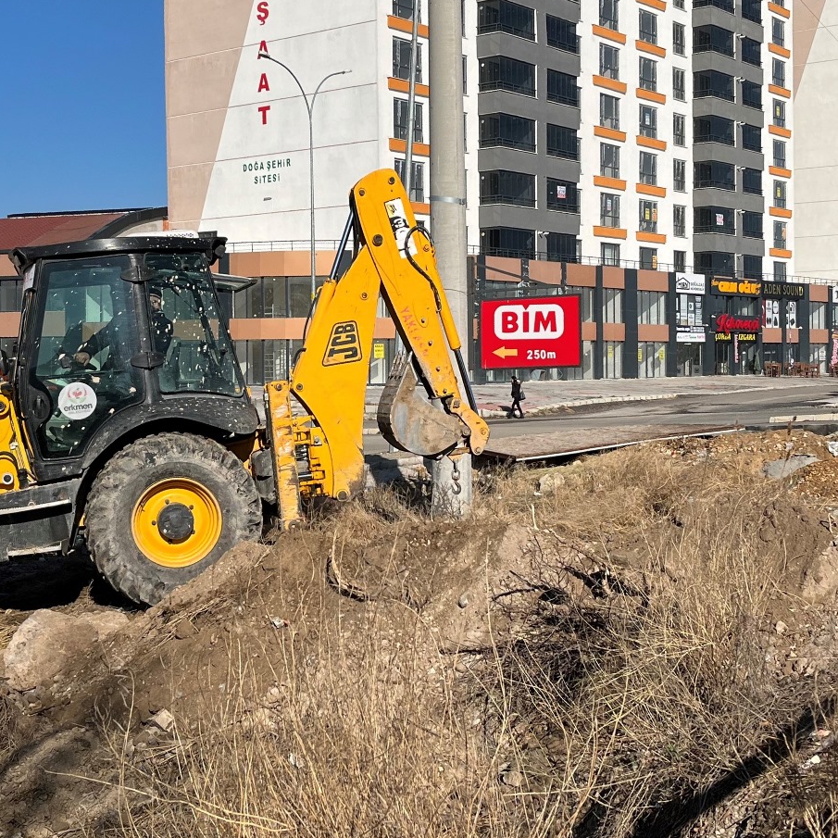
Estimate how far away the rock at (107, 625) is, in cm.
859.4
